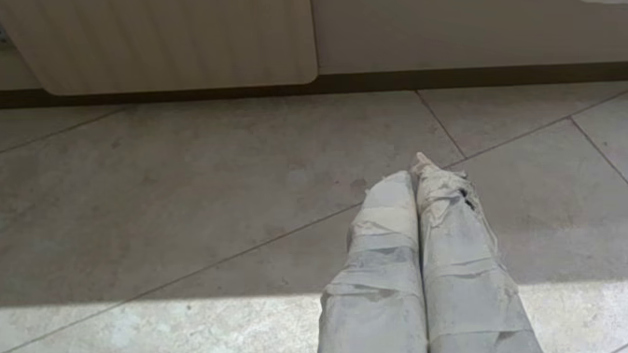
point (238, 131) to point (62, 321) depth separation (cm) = 16.2
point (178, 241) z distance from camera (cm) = 82.9
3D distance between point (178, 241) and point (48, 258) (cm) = 17.8
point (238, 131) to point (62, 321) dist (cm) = 36.3
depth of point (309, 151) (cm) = 90.1
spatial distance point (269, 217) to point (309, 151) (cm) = 12.6
